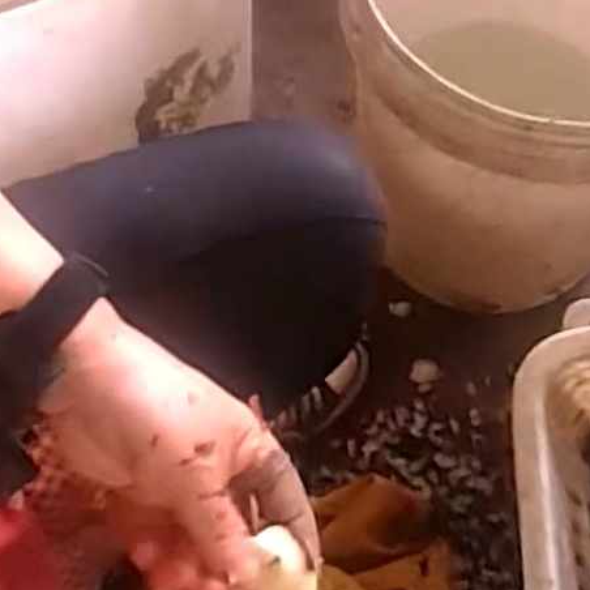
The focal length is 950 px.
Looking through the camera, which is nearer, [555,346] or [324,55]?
[555,346]

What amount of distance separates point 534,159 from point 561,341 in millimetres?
186

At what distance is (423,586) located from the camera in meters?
0.683

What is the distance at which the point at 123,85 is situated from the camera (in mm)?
659

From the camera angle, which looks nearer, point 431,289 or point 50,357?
point 50,357

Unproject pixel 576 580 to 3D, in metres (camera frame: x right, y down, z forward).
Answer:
(0.143, 0.144, 0.479)

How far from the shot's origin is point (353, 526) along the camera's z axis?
714 millimetres

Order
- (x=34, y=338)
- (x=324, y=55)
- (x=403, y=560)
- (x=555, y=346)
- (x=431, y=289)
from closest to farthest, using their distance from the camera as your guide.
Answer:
(x=34, y=338) < (x=555, y=346) < (x=403, y=560) < (x=431, y=289) < (x=324, y=55)

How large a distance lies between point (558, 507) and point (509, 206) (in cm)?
32.1

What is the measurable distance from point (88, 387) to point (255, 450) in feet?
0.259

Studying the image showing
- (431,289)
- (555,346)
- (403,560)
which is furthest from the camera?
(431,289)

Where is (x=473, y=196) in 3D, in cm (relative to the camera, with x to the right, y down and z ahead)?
(13.8, -7.7, 72.4)

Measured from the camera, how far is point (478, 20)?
937 millimetres

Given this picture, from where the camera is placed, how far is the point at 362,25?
0.658 metres

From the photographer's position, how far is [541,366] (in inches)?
18.92

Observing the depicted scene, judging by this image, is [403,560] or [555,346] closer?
[555,346]

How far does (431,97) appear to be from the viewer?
0.623m

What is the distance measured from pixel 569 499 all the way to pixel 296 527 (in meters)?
0.156

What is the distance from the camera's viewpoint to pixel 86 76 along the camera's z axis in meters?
0.627

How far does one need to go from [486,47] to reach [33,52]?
53.2cm

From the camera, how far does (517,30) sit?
3.062 ft

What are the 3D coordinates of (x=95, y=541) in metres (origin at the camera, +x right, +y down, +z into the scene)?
(-0.126, 0.156, 0.621)

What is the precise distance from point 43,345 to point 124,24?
280 millimetres
